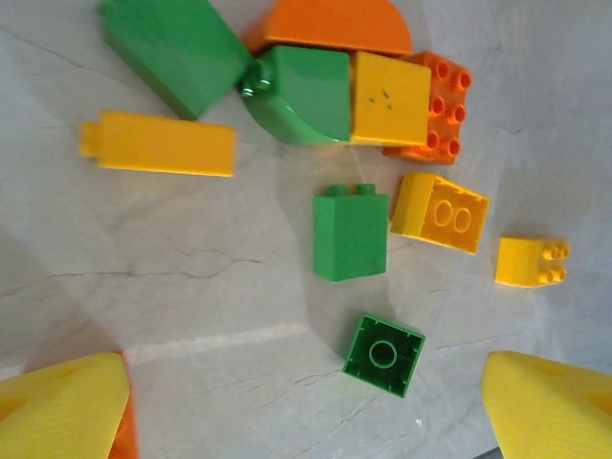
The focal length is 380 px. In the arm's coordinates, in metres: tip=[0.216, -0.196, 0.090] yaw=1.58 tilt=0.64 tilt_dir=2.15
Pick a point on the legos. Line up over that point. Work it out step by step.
Legos: at (351, 236)
Spot straight below the gripper: (207, 298)
Error right in the picture ≈ 0.060 m
Error up in the picture ≈ 0.022 m
Picture right, in the arm's axes = (cos(yaw), sin(yaw)) = (cos(1.58), sin(1.58)) = (-0.009, 1.000)
Picture up, in the arm's axes = (-sin(yaw), cos(yaw)) = (-1.000, -0.009)
Move = error right × picture right + error up × picture up = 0.060 × (-0.009, 1.000) + 0.022 × (-1.000, -0.009) = (-0.023, 0.060) m
Goal = tip + move = (0.216, -0.196) + (-0.023, 0.060) = (0.193, -0.136) m
Length of the move = √((-0.023)² + 0.060²) = 0.064 m
Lined up before the move (within 0.02 m)? 0.064 ≥ 0.02, so no
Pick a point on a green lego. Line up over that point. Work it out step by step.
Green lego: at (382, 355)
Spot straight below the gripper: (207, 298)
Error right in the picture ≈ 0.080 m
Error up in the picture ≈ -0.038 m
Picture right, in the arm's axes = (cos(yaw), sin(yaw)) = (cos(1.58), sin(1.58)) = (-0.009, 1.000)
Picture up, in the arm's axes = (-sin(yaw), cos(yaw)) = (-1.000, -0.009)
Move = error right × picture right + error up × picture up = 0.080 × (-0.009, 1.000) + (-0.038) × (-1.000, -0.009) = (0.037, 0.080) m
Goal = tip + move = (0.216, -0.196) + (0.037, 0.080) = (0.253, -0.116) m
Length of the move = √(0.037² + 0.080²) = 0.088 m
Lined up before the move (within 0.02 m)? 0.088 ≥ 0.02, so no
